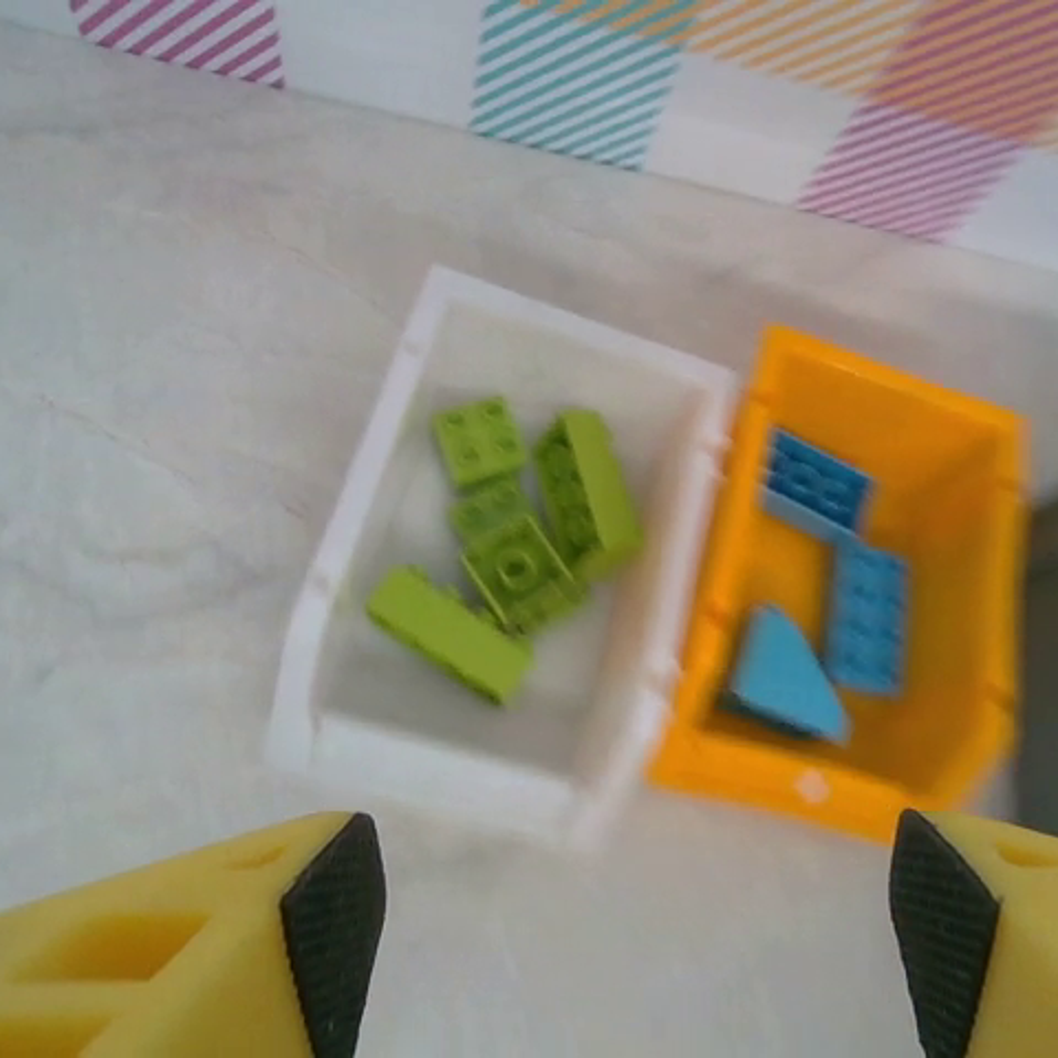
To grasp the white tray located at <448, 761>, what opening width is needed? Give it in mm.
120mm wide.
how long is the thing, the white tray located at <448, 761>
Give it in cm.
Best guess, 18.6cm.
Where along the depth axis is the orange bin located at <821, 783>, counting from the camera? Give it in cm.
32.6cm from the camera.
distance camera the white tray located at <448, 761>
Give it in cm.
29.3cm, roughly.
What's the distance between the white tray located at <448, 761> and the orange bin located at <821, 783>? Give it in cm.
13.9cm or so.
